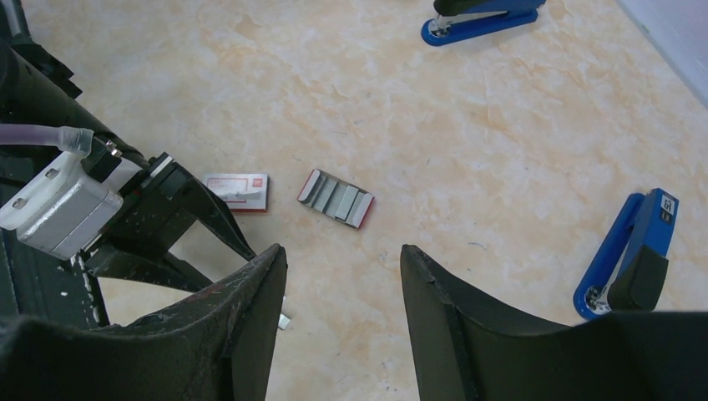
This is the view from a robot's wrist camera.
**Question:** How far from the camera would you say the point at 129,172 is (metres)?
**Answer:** about 0.228 m

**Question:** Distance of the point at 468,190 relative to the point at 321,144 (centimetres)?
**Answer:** about 16.9 cm

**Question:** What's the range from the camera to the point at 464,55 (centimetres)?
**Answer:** about 44.3 cm

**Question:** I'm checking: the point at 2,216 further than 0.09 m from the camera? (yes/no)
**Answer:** yes

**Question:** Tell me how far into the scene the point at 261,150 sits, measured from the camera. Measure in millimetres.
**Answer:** about 399 mm

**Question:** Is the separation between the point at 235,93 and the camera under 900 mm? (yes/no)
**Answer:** yes

